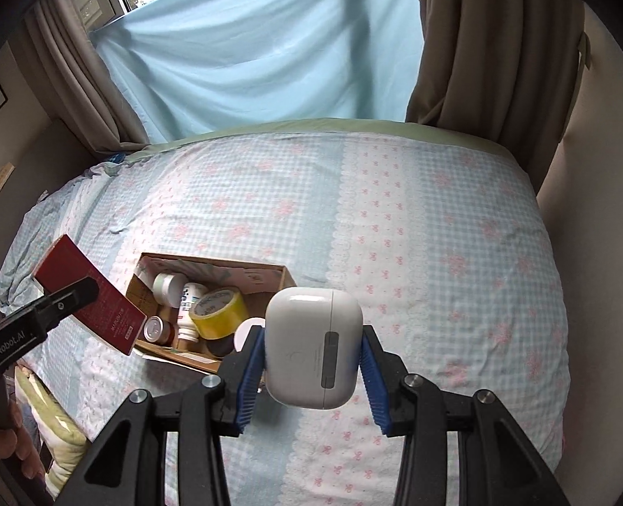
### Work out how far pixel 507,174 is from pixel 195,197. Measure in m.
0.817m

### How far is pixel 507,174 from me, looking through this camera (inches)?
18.9in

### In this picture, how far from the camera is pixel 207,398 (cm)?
6.5cm

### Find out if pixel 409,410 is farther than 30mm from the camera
Yes

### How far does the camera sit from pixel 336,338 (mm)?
98mm

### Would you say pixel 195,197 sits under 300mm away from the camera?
No

